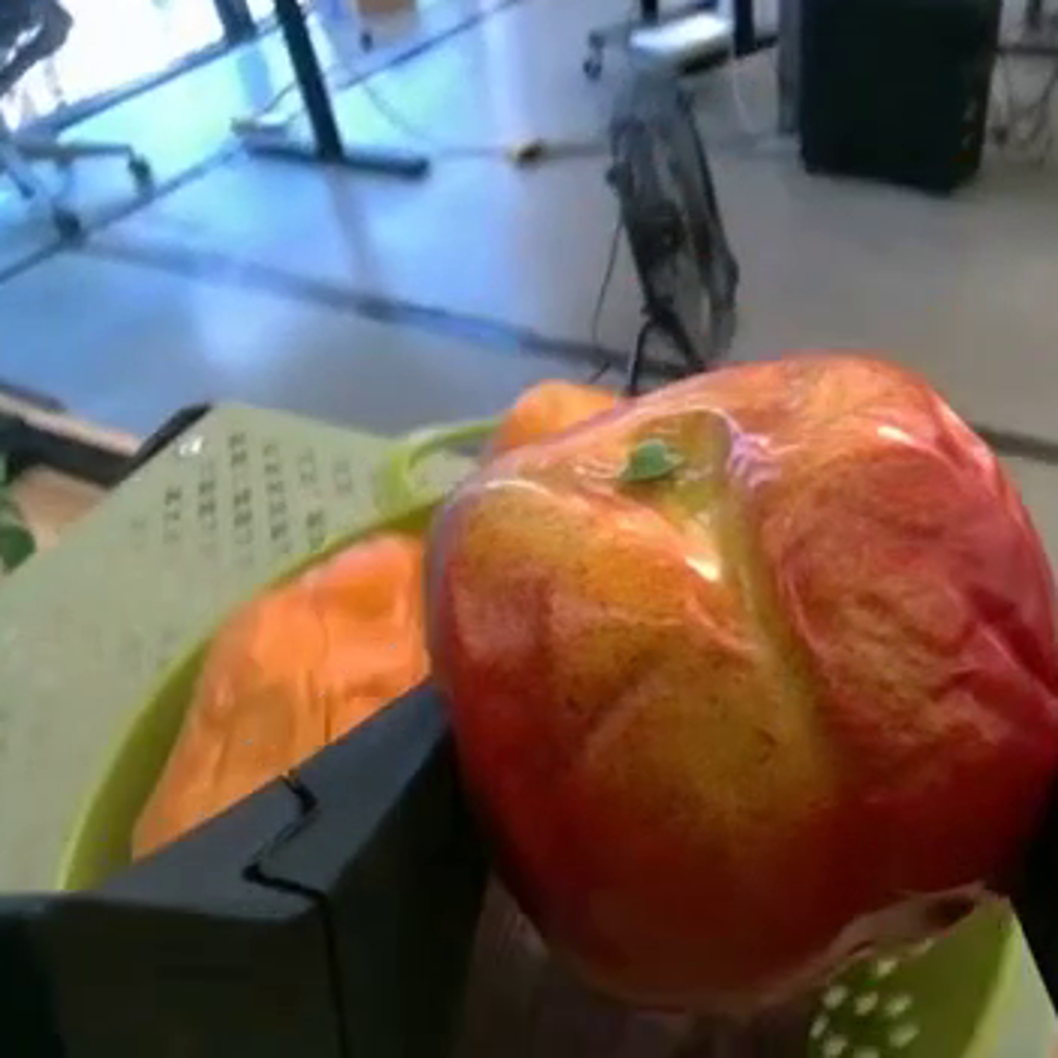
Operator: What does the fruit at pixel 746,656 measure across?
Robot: Around 52 millimeters across.
